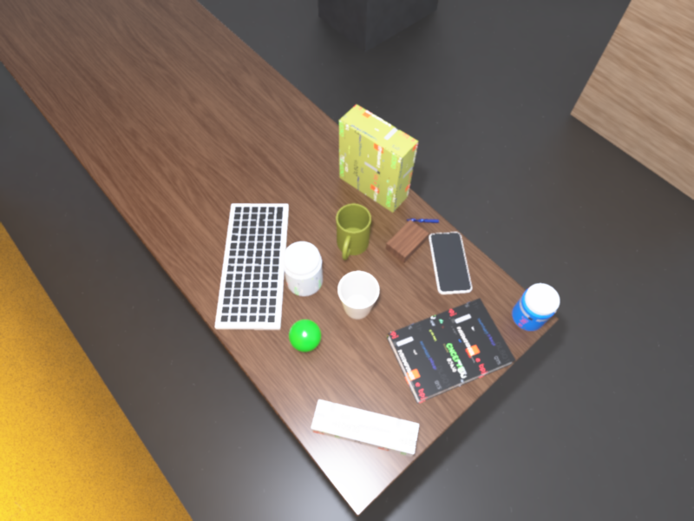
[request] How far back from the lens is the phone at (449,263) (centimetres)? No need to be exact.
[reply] 110
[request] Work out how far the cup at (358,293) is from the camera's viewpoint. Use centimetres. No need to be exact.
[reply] 106
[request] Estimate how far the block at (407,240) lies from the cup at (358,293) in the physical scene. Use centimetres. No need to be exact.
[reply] 16
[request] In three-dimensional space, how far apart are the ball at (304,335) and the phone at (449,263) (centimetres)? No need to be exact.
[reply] 36
